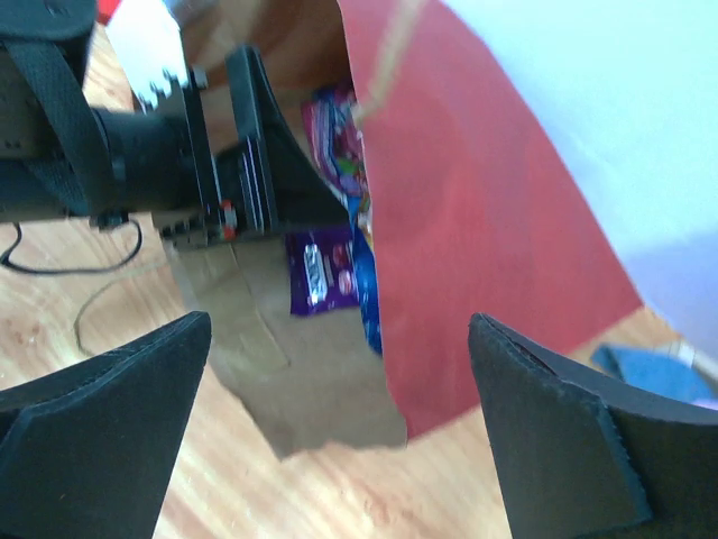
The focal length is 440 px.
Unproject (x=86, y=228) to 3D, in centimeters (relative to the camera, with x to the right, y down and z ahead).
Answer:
(-21.6, -3.1, 34.7)

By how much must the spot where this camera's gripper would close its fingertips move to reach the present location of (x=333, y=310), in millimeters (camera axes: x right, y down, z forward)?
(-12, 17, 217)

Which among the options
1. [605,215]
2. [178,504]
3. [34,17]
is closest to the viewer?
[34,17]

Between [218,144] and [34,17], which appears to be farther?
[218,144]

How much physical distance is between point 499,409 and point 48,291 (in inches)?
13.42

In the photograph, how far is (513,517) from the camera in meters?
0.11

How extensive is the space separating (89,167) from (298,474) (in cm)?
25.1

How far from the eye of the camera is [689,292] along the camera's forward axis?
1.384 ft

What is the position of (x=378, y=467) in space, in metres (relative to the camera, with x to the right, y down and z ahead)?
(0.018, 0.157, 0.339)

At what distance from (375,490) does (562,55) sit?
0.38 metres

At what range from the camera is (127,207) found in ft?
0.75

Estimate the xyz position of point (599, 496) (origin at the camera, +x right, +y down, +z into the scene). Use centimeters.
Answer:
(4.0, 3.8, 7.1)

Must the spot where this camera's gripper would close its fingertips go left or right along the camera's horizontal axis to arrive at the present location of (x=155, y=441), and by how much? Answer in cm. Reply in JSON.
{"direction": "left", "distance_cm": 4.4}

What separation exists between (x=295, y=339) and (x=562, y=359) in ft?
0.89

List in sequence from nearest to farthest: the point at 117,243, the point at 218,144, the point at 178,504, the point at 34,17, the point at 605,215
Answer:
the point at 34,17, the point at 218,144, the point at 178,504, the point at 117,243, the point at 605,215

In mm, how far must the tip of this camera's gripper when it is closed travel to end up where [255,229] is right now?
107

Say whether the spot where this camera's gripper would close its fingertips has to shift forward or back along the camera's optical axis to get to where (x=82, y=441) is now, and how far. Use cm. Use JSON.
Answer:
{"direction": "back", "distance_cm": 6.8}

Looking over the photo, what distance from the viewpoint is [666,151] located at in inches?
13.96

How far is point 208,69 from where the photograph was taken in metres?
0.25

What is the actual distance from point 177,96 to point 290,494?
0.28 metres

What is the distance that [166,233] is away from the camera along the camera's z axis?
0.920 feet

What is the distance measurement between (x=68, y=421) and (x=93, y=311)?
291 millimetres

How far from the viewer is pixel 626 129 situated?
365 mm

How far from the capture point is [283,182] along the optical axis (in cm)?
25.8

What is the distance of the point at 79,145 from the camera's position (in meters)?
0.18

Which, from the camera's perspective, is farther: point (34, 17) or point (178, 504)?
point (178, 504)
